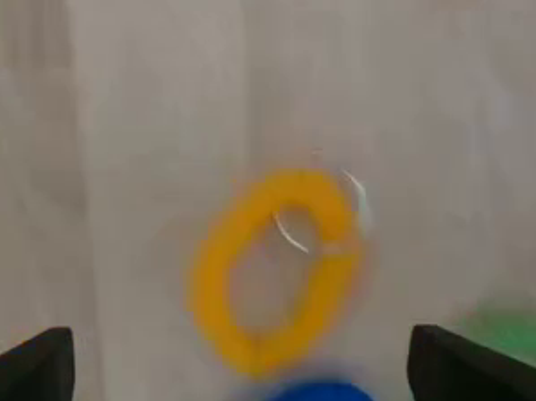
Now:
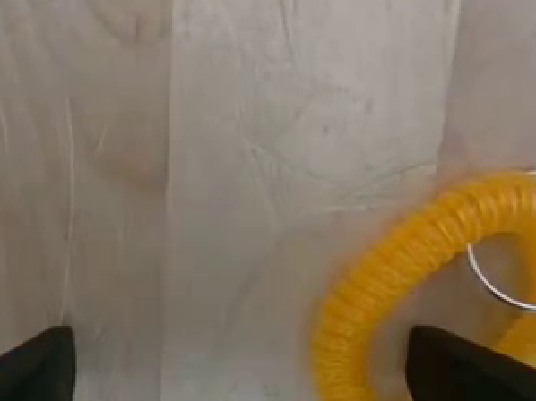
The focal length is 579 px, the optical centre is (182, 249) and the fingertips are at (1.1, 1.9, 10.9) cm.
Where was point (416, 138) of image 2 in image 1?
[233, 153]
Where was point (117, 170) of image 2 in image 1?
[60, 195]
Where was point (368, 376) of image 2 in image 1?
[230, 310]
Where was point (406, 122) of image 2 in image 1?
[225, 145]
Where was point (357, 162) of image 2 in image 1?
[200, 172]
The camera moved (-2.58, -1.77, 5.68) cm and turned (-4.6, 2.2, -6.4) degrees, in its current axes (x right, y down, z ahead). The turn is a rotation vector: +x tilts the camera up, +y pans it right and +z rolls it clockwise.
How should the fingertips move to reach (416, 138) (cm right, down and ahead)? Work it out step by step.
Match in image 1: (233, 153)
Lens distortion: small
Without the rotation = (233, 153) rotated by (4.6, -2.2, 6.4) degrees = (224, 110)
Shift in x = 224 − 416 = -192 px
Pixels from centre = 224 − 182 = 42 px
Depth = (focal length × move right − pixels from centre × move ahead) ÷ shift = (579 × (-2.58) − 42 × 5.68) ÷ (-192) = (-1493.82 − 238.56) ÷ (-192) = -1732.38 ÷ (-192) = 9.0 cm
Right of the camera = (x − centre x) × depth ÷ focal length = (416 − 182) × 9.0 ÷ 579 = 3.6 cm
Down from the camera = (y − centre y) × depth ÷ focal length = (138 − 249) × 9.0 ÷ 579 = -1.7 cm
From the fingertips = (right, down, depth) − fingertips = (3.6, -1.7, 9.0) − (1.1, 1.9, 10.9) = (2.5, -3.6, -1.9) cm
Is that point where the fingertips would close? no
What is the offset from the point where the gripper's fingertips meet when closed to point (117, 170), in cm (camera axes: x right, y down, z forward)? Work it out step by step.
Match in image 1: (60, 195)
Lens distortion: small
Without the rotation = (60, 195) rotated by (4.6, -2.2, 6.4) degrees = (45, 132)
Shift in x = 45 − 117 = -72 px
Pixels from centre = 45 − 182 = -137 px
Depth = (focal length × move right − pixels from centre × move ahead) ÷ shift = (579 × (-2.58) − (-137) × 5.68) ÷ (-72) = (-1493.82 − (-778.16)) ÷ (-72) = -715.66 ÷ (-72) = 9.9 cm
Right of the camera = (x − centre x) × depth ÷ focal length = (117 − 182) × 9.9 ÷ 579 = -1.1 cm
Down from the camera = (y − centre y) × depth ÷ focal length = (170 − 249) × 9.9 ÷ 579 = -1.4 cm
From the fingertips = (right, down, depth) − fingertips = (-1.1, -1.4, 9.9) − (1.1, 1.9, 10.9) = (-2.2, -3.3, -1.0) cm
Is that point where the fingertips would close? no
